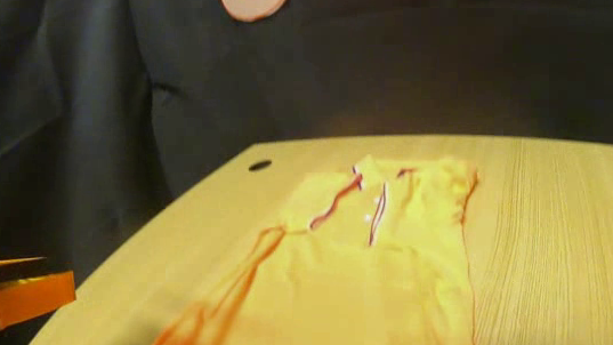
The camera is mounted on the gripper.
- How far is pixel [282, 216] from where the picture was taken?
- Maybe 20.7 in.
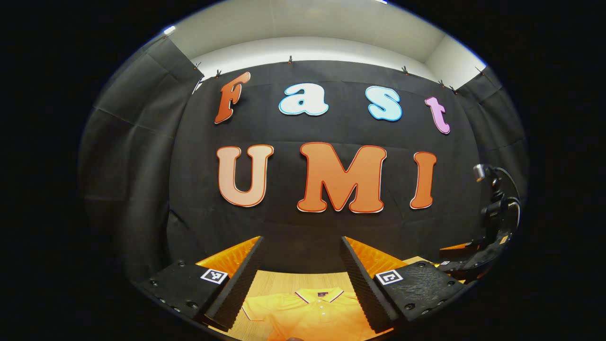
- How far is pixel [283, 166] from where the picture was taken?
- Maybe 25.2 in.
